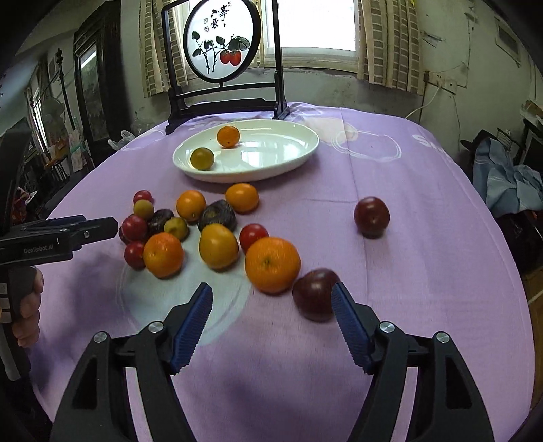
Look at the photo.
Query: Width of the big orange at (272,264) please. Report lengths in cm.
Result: 4.4 centimeters
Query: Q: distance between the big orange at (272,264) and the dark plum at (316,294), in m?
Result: 0.039 meters
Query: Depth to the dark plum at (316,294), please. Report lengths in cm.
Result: 13.9 centimeters
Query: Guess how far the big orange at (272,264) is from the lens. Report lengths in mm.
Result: 155 millimeters
